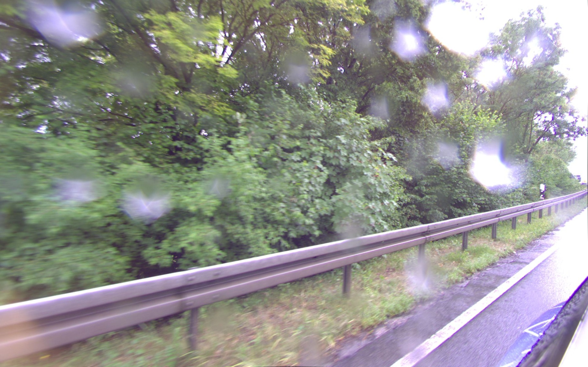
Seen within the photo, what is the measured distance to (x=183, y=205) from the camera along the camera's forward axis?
3.37 meters

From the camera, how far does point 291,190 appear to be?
4.53 m

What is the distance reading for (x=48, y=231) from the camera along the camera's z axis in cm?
288

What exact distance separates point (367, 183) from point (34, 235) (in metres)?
4.97

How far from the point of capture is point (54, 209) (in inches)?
97.8

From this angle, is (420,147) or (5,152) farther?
(420,147)

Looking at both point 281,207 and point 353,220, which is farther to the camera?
point 353,220

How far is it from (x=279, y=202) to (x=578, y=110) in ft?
120

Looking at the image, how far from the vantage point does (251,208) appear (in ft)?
12.7

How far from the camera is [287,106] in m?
4.64

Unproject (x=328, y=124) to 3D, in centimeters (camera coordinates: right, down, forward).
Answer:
(86, -119, 683)

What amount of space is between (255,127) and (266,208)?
7.88 feet

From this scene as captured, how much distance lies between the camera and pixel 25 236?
2976 mm

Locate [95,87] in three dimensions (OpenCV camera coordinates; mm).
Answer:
(-3022, -1379, 4711)

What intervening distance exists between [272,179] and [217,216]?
88cm

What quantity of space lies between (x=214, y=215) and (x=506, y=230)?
8.24m

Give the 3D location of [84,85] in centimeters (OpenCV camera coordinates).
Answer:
(-311, -138, 460)

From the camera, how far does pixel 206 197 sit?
10.6ft

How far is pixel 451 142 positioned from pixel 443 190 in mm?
1747

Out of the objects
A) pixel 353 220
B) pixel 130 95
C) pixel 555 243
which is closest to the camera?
pixel 353 220

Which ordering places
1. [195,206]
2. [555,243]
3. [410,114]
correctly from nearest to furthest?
[195,206] → [555,243] → [410,114]

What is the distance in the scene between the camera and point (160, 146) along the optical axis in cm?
534

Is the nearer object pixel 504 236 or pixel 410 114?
pixel 504 236
